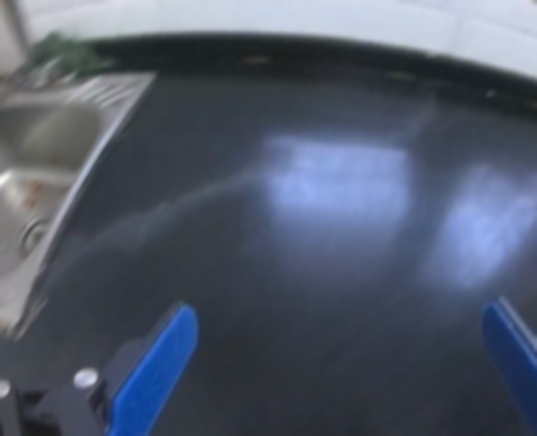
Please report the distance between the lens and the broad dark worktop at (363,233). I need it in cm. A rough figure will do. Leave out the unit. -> 32
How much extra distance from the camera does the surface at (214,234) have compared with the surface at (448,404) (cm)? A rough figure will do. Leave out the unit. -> 11
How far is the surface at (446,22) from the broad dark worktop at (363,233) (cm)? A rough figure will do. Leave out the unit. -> 33
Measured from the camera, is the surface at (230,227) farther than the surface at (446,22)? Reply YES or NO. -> NO
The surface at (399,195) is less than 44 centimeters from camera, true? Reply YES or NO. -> YES
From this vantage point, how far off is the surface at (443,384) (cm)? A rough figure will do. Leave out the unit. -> 23
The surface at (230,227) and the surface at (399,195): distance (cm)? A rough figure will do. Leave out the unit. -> 17
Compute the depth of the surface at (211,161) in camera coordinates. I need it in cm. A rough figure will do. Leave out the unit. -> 38
